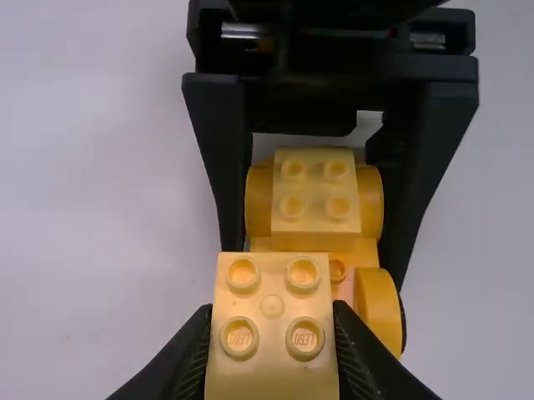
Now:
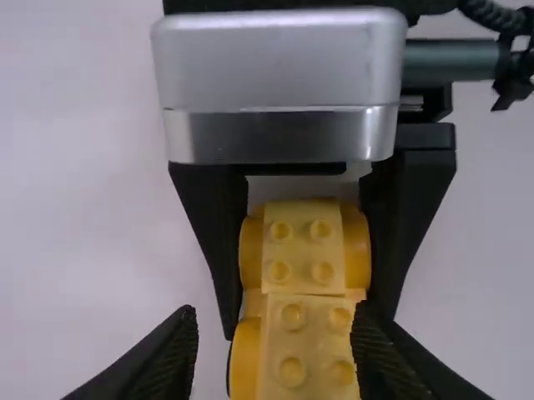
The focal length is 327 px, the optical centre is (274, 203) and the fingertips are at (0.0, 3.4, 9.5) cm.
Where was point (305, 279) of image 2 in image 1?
[320, 215]
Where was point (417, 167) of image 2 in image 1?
[439, 100]
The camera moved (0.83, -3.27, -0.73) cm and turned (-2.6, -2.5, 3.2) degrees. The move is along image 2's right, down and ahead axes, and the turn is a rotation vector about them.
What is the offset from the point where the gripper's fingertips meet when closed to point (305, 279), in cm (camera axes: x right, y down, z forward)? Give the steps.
Match in image 1: (320, 215)
Lens distortion: small
With the camera's turn undone = (320, 215) rotated by (2.6, 2.5, -3.2) degrees = (335, 197)
Shift in y = 197 - 279 = -82 px
Pixels from centre = 197 - 203 = -6 px
Depth = (focal length * move down - pixels from centre * move ahead) / shift = (327 * (-3.27) - (-6) * (-0.73)) / (-82) = (-1069.29 - 4.38) / (-82) = -1073.67 / (-82) = 13.1 cm
Right of the camera = (x - centre x) * depth / focal length = (305 - 274) * 13.1 / 327 = 1.2 cm
Down from the camera = (y - centre y) * depth / focal length = (279 - 203) * 13.1 / 327 = 3.0 cm
Offset = (right, down, depth) - fingertips = (1.2, 3.0, 13.1) - (0.0, 3.4, 9.5) = (1.2, -0.4, 3.6) cm
Between the fingers? no
